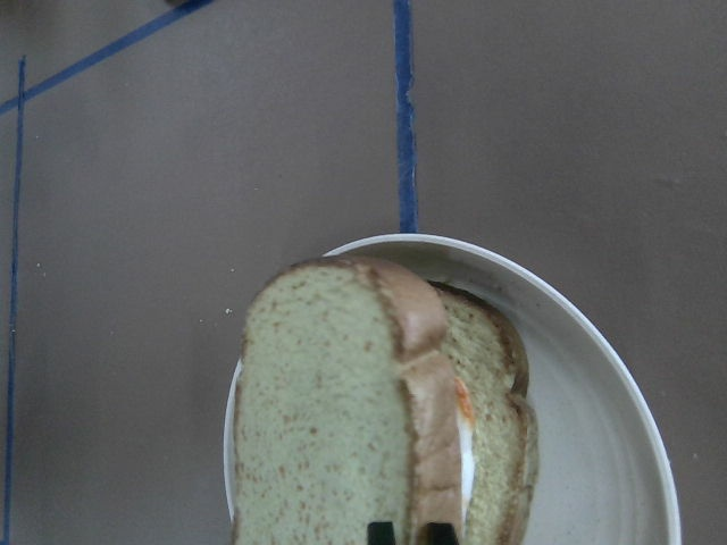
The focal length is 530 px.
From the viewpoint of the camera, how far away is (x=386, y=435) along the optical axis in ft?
0.46

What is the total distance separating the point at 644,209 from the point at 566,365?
0.07 metres

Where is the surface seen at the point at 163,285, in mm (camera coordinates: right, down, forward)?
(-134, 10, 350)

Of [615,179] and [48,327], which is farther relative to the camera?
[48,327]

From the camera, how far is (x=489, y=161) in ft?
0.75

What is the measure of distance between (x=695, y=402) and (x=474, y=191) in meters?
0.12

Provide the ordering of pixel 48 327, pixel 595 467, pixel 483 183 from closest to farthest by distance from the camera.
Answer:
pixel 595 467 < pixel 483 183 < pixel 48 327

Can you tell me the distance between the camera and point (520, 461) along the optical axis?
0.19m

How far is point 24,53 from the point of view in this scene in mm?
481

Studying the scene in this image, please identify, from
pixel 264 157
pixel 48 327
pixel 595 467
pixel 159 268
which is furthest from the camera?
pixel 48 327

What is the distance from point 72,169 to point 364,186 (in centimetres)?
28.4

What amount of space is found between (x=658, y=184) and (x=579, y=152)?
0.03m

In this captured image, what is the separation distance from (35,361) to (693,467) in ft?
1.53

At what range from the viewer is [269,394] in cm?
16.7

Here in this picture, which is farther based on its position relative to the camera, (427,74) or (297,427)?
(427,74)

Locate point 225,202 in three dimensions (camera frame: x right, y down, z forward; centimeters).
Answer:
(-8.5, -4.2, 32.0)

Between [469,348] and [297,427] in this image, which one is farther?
[469,348]

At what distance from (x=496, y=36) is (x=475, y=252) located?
0.10m

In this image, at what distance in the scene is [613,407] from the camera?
0.19 meters

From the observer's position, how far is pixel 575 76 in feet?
0.70

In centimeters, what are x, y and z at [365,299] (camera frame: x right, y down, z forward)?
(0.0, 0.8, 14.6)

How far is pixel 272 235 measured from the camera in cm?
29.8

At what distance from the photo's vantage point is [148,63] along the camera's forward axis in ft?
1.22
